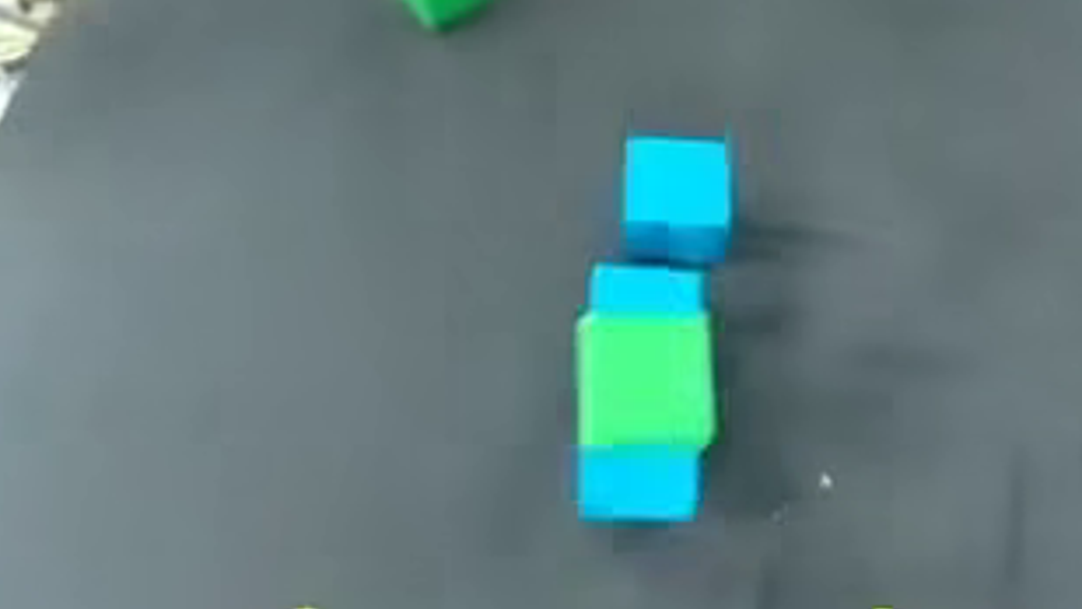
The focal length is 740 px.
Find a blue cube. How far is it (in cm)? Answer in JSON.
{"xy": [674, 176], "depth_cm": 21.5}
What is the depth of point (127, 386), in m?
0.22
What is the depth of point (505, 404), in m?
0.23
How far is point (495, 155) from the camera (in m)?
0.25
